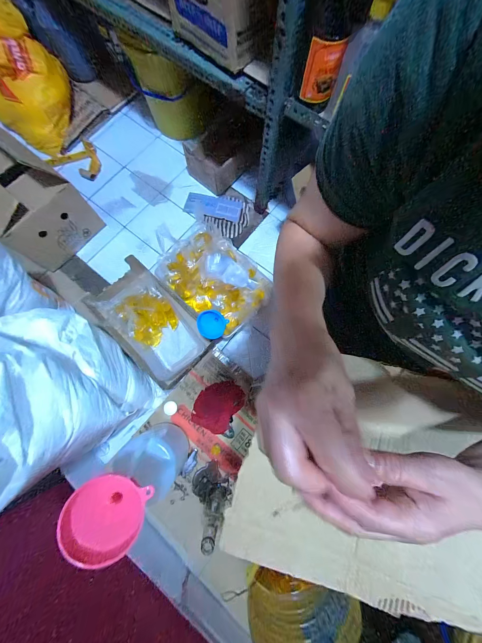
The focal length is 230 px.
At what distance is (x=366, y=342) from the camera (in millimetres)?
330

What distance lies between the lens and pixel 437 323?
0.196 metres

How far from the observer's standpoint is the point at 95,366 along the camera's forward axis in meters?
0.532

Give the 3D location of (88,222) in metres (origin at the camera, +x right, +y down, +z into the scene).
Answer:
(-0.543, -0.352, 0.816)

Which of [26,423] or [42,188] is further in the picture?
[42,188]

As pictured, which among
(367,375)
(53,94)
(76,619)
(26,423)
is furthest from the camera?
(53,94)

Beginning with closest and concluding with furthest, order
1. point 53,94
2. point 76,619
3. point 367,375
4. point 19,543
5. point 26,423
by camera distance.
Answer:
point 367,375 < point 26,423 < point 76,619 < point 19,543 < point 53,94

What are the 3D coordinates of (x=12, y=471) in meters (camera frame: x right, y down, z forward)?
(-0.343, 0.225, 0.345)

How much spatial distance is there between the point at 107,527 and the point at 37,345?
382 mm

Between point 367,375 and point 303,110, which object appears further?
point 303,110

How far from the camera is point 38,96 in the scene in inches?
34.32

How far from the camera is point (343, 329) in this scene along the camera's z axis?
33.1 centimetres

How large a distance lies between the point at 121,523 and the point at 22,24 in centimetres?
153.4

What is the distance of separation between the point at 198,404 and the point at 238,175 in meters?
0.856

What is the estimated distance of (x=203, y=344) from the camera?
77.7 centimetres

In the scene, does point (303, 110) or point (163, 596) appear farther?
point (163, 596)

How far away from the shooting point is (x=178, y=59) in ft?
2.011

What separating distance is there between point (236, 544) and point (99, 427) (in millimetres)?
357

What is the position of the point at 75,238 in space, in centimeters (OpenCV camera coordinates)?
(-58.2, -29.3, 80.7)

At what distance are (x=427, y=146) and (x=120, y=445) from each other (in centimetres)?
88.1

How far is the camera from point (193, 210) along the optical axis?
897mm

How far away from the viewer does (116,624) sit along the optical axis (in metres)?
0.508

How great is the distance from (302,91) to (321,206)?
40.5cm
